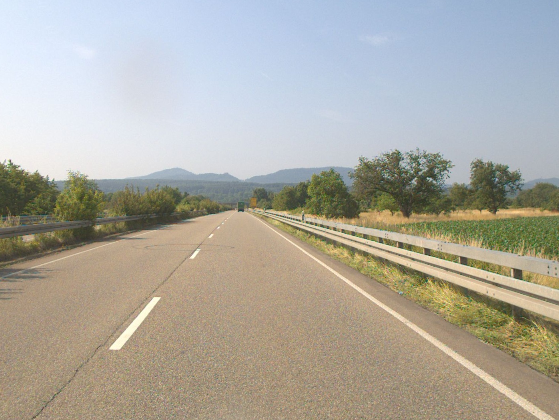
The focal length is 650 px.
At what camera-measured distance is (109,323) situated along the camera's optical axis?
8438mm

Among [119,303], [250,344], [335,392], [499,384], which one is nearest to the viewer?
[335,392]

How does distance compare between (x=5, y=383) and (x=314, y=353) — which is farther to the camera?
(x=314, y=353)

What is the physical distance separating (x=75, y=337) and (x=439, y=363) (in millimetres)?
4082

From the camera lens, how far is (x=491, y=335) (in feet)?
26.7

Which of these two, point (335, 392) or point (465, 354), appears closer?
point (335, 392)

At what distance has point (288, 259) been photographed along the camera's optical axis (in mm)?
18766

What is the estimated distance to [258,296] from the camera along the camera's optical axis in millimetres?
11098

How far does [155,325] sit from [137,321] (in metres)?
0.42

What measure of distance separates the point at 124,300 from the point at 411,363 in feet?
18.0

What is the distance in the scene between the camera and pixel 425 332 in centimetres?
812

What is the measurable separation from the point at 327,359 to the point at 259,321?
7.33 ft

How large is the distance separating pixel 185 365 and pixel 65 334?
2.10 meters

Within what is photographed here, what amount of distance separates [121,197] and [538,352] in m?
35.7

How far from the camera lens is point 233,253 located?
2060cm

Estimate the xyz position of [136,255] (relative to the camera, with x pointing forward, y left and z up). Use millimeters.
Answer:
(19377, 4318, -1317)

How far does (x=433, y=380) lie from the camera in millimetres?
5878

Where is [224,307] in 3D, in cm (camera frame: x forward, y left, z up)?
(986, 84, -141)

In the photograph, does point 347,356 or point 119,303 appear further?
point 119,303

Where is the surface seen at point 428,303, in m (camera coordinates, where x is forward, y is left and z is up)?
(10.83, -2.47, -1.47)

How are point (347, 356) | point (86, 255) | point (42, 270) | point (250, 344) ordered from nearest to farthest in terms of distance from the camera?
point (347, 356) → point (250, 344) → point (42, 270) → point (86, 255)

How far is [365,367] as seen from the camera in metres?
6.31

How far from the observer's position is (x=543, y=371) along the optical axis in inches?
246
